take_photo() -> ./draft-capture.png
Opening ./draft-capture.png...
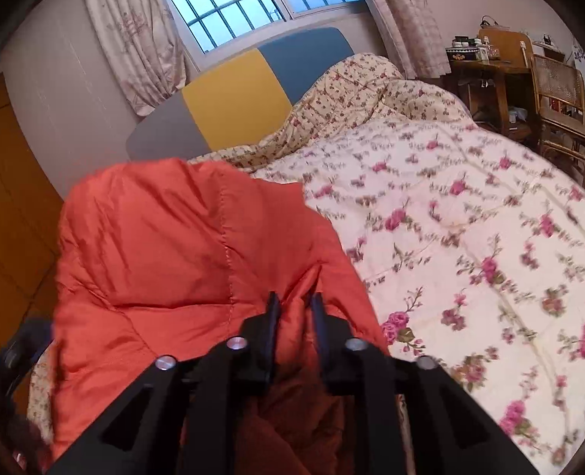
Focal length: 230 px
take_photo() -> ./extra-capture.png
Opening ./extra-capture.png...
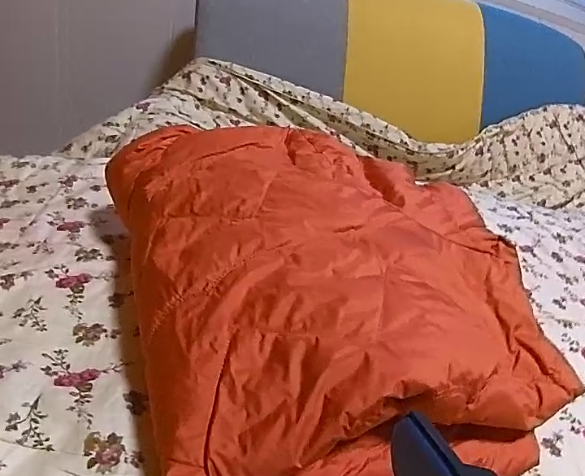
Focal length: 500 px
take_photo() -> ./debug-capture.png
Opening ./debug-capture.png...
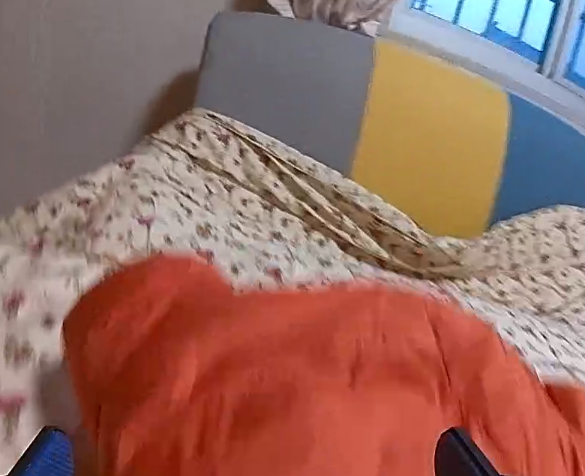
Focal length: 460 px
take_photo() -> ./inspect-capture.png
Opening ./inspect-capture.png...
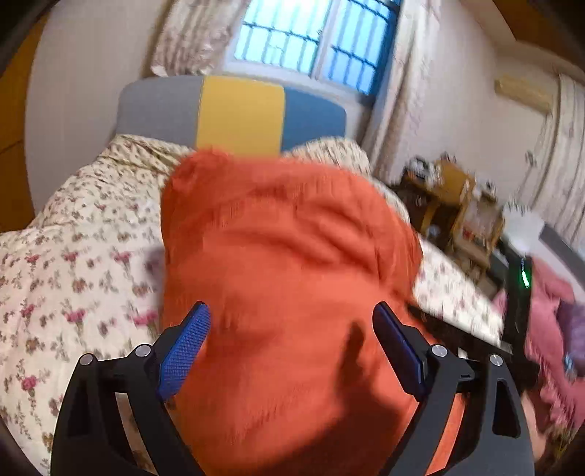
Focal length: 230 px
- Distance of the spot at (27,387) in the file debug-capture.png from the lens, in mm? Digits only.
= 282
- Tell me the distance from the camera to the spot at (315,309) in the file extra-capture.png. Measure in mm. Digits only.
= 257
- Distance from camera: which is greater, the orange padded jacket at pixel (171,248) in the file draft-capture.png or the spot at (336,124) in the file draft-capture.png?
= spot at (336,124) in the file draft-capture.png
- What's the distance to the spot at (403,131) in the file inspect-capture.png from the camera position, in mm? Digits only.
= 1185
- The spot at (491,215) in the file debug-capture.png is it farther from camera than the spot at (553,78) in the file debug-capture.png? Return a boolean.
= False
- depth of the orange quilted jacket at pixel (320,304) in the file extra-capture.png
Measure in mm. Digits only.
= 259
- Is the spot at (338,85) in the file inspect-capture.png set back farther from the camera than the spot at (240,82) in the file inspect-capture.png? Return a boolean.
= True
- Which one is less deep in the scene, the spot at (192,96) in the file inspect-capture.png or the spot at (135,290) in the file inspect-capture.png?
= spot at (135,290) in the file inspect-capture.png
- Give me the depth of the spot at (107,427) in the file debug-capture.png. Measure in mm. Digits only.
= 183
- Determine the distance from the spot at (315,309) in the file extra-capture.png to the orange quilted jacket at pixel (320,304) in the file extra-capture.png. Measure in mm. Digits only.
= 3
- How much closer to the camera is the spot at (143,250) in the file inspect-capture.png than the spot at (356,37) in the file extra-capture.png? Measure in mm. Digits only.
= 910
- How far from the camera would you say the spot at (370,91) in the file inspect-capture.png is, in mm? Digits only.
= 1382
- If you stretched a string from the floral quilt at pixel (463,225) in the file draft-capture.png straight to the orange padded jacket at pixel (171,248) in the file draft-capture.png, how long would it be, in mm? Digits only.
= 242
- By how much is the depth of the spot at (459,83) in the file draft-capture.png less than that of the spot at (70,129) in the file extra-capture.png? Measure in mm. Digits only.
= 721
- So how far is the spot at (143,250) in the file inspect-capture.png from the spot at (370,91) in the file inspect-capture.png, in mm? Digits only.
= 1820
